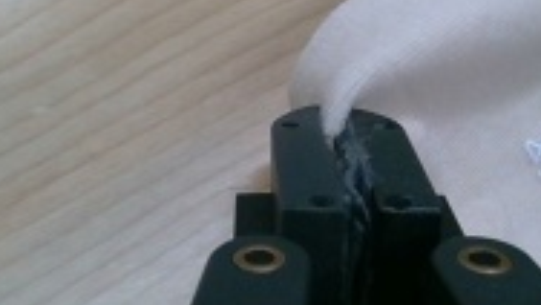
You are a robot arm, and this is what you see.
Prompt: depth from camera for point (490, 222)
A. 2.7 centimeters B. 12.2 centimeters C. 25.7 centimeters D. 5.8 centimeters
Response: B. 12.2 centimeters

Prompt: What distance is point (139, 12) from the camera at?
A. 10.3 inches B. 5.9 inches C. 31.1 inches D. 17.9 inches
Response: B. 5.9 inches

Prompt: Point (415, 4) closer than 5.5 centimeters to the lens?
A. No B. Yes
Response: A. No

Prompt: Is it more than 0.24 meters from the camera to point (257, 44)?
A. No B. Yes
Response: A. No

